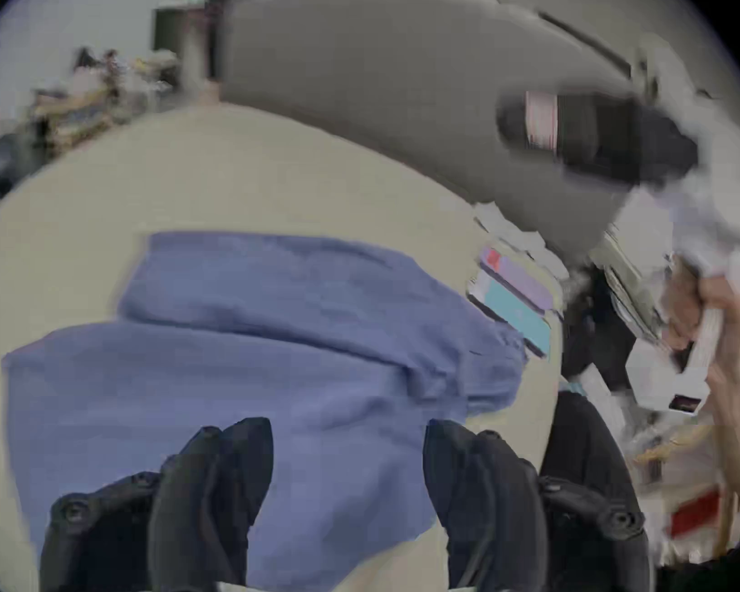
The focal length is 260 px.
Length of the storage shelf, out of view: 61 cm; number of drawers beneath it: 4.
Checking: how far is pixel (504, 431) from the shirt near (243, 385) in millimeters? The distance is about 283 mm.
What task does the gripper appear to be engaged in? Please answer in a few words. Apparently folding or handling a garment.
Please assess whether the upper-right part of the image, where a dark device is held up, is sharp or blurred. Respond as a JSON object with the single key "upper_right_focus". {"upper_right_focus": "blurred"}
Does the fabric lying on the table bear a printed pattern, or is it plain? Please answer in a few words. It is plain, without a print.
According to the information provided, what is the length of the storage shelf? The storage shelf is 61 cm long.
